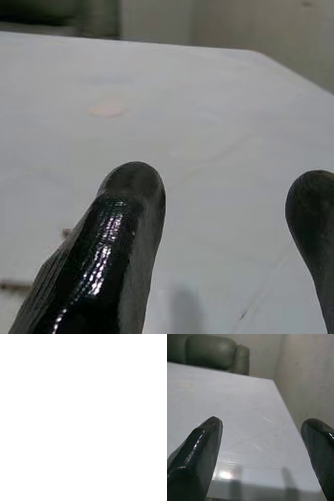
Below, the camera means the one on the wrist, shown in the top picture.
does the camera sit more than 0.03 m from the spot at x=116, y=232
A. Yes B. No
A. Yes
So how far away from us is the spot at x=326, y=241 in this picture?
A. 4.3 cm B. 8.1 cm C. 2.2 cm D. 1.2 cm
B. 8.1 cm
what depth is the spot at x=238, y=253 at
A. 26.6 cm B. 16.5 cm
A. 26.6 cm
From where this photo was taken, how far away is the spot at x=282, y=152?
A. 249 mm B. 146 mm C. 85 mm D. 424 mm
D. 424 mm
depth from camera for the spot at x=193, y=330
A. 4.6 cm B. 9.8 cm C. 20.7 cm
C. 20.7 cm
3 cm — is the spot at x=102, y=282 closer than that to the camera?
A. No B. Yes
A. No
